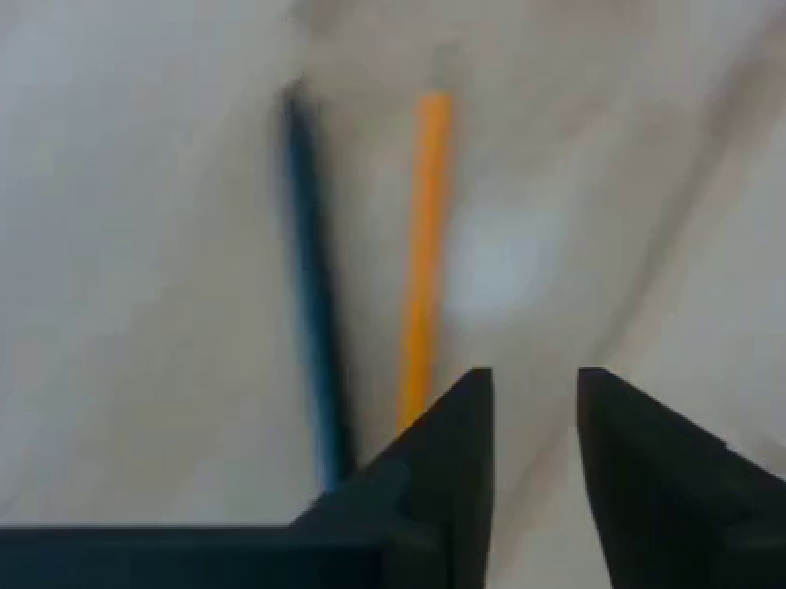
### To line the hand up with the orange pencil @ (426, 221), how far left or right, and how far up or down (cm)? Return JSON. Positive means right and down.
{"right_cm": -2.4, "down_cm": -1.5}

